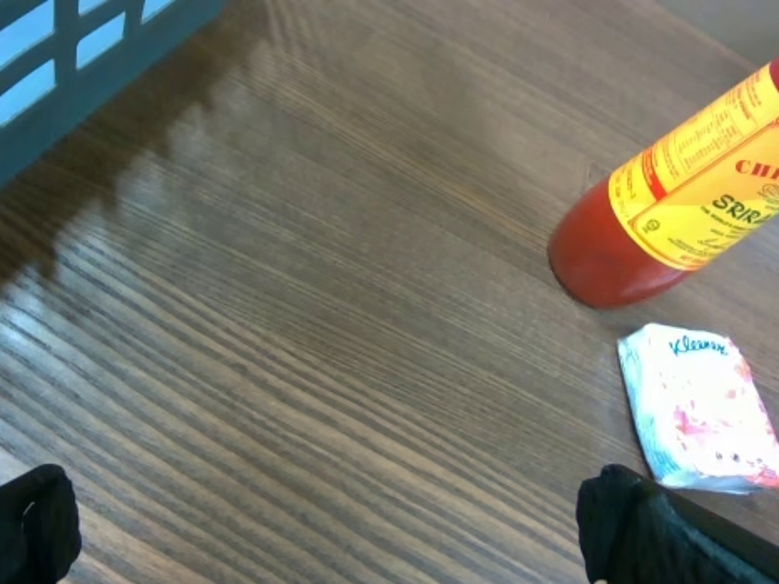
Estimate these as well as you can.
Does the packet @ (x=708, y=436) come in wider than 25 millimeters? yep
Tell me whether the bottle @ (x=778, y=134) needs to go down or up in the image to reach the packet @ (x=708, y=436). down
